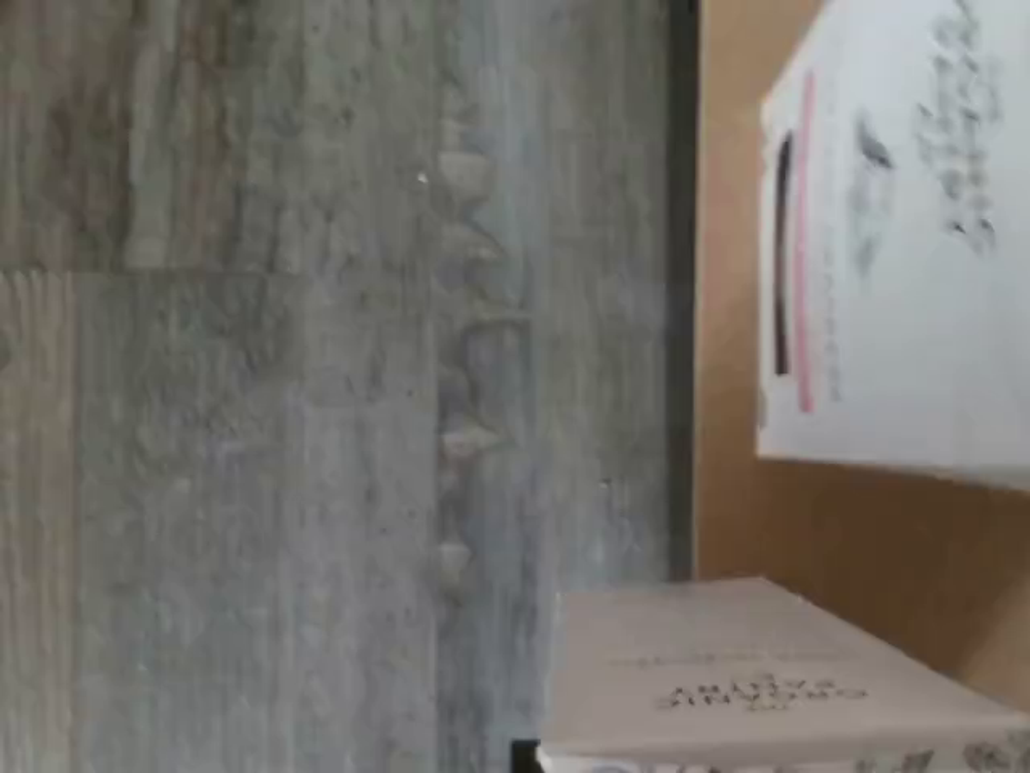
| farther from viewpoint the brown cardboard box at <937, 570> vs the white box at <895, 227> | the brown cardboard box |
